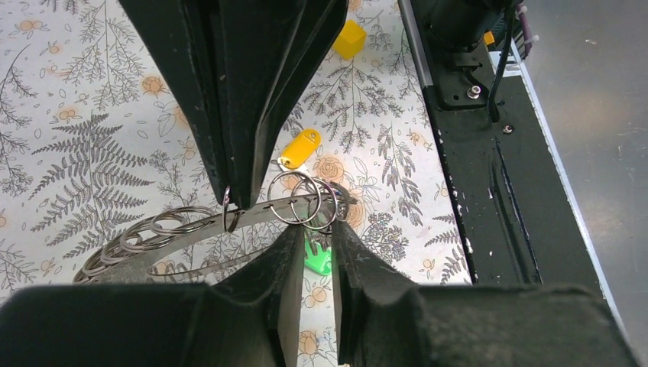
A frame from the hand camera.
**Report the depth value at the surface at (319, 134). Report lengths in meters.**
0.330 m.

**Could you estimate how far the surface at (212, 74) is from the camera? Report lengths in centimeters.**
7.6 cm.

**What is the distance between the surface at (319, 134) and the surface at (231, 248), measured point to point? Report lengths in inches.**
5.4 in.

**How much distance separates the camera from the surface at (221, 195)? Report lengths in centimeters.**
11.0 cm.

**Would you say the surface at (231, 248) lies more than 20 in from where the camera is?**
Nope.

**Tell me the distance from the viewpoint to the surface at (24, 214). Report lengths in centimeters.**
27.7 cm.

